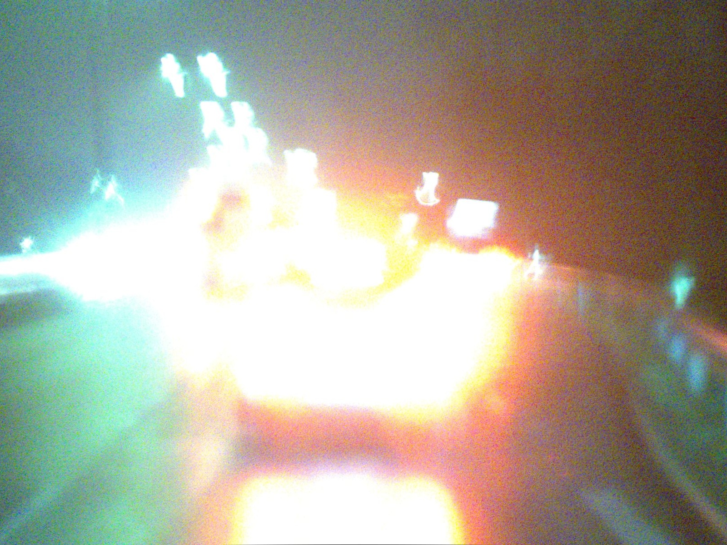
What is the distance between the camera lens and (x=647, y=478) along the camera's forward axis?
33.9 ft

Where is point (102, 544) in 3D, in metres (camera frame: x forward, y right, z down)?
(8.01, -1.34, 1.39)

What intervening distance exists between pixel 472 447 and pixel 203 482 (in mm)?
2408

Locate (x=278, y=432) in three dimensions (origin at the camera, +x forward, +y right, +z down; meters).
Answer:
(11.47, -0.62, 1.17)

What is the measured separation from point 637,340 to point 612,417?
10643 millimetres

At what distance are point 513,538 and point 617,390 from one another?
858 centimetres

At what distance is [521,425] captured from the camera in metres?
13.2

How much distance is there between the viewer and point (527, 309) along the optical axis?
33480mm

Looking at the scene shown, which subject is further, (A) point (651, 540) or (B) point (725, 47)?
(B) point (725, 47)

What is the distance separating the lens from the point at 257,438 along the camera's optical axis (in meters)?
11.6

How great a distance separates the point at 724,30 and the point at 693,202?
3.46m

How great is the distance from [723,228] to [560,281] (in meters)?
14.6

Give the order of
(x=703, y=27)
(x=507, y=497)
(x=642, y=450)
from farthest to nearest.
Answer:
(x=703, y=27), (x=642, y=450), (x=507, y=497)

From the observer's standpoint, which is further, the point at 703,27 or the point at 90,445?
the point at 703,27

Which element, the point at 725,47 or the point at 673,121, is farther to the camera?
the point at 673,121

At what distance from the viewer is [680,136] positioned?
29536 mm

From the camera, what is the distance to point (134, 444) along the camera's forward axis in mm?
12027

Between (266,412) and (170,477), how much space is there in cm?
140

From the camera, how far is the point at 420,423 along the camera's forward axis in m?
11.4

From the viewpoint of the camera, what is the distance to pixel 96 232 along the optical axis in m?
46.2

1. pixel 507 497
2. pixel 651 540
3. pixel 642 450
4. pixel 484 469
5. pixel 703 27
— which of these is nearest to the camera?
pixel 651 540

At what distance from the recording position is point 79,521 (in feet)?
28.6

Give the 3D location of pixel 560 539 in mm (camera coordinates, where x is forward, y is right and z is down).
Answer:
(8142, 1028, 1385)
